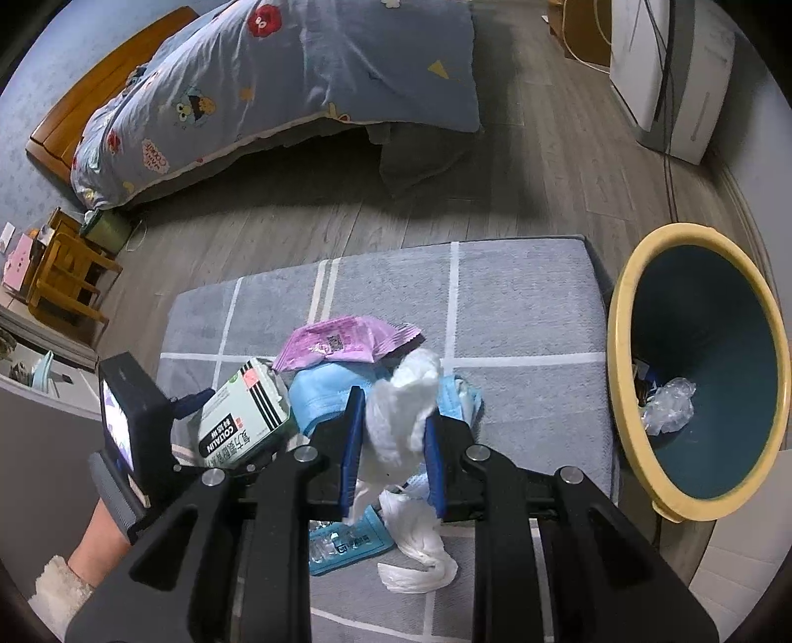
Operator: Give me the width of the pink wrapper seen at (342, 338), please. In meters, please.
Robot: Around 0.035 m across.
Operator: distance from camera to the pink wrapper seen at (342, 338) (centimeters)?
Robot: 23.9 cm.
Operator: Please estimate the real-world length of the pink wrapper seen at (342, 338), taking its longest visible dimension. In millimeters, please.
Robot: It's about 118 mm long.
